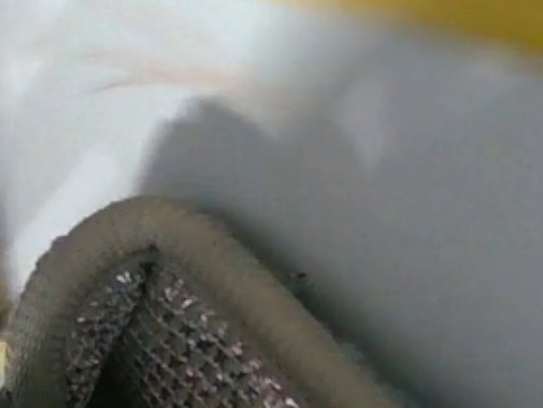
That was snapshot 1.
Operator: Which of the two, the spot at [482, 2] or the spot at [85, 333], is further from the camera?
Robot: The spot at [85, 333], it's more distant.
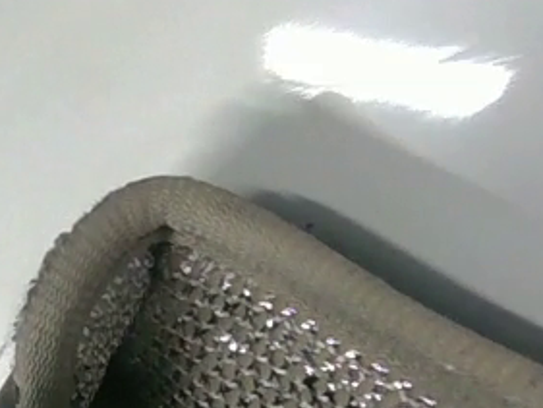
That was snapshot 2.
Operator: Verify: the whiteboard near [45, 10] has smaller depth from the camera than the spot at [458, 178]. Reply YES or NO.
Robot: NO
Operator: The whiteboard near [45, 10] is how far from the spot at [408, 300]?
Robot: approx 6.9 cm
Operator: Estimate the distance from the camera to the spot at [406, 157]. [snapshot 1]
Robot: About 8.0 cm.
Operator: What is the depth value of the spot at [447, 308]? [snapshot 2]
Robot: Maybe 10.3 cm.
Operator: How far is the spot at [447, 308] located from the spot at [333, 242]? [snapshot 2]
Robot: approx 1.6 cm
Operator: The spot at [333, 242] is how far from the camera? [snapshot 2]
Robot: About 11.0 cm from the camera.
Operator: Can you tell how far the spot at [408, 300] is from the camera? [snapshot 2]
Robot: 10.2 cm.
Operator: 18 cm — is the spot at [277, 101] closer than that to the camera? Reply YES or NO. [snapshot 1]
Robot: YES
